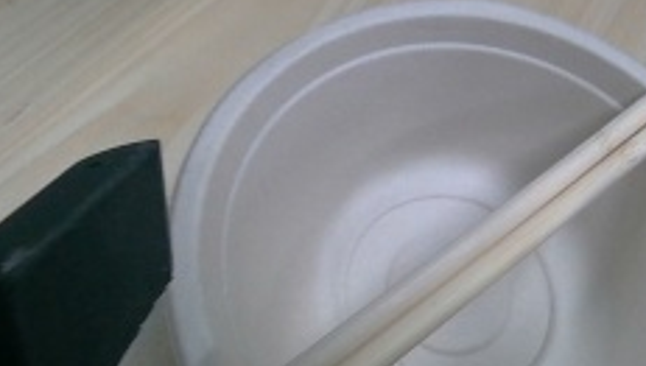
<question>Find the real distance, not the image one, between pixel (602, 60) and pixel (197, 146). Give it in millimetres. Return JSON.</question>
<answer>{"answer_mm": 106}</answer>
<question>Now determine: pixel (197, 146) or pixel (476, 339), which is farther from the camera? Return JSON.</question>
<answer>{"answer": "pixel (476, 339)"}</answer>
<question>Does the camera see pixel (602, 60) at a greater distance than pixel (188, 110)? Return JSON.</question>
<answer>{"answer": false}</answer>
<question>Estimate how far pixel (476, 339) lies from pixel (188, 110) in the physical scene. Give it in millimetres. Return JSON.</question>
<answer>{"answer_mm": 112}</answer>
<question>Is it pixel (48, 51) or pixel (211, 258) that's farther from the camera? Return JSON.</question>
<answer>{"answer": "pixel (48, 51)"}</answer>
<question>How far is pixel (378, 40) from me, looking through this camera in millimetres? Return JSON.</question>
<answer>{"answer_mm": 159}</answer>
